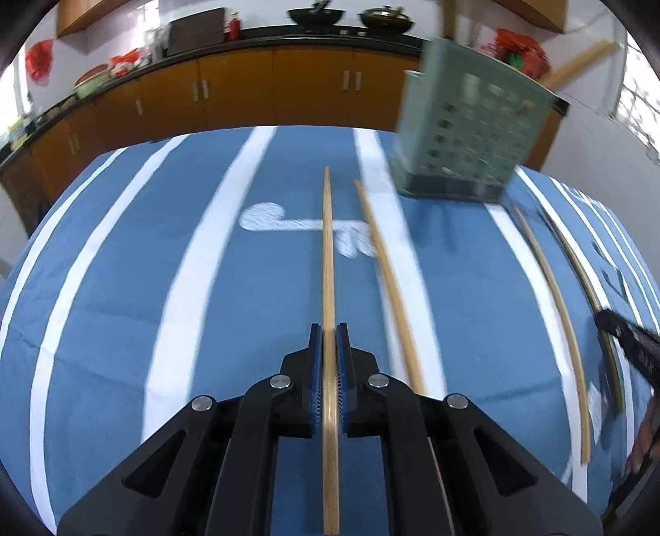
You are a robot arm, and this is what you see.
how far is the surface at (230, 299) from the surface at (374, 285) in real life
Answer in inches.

3.4 in

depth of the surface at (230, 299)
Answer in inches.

5.5 in

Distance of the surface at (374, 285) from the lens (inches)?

6.0 in

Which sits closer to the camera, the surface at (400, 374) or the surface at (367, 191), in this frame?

the surface at (400, 374)

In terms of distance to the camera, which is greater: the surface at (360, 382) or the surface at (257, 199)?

the surface at (257, 199)

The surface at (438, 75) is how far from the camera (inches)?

4.9 in

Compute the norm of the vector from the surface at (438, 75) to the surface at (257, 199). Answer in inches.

6.7 in

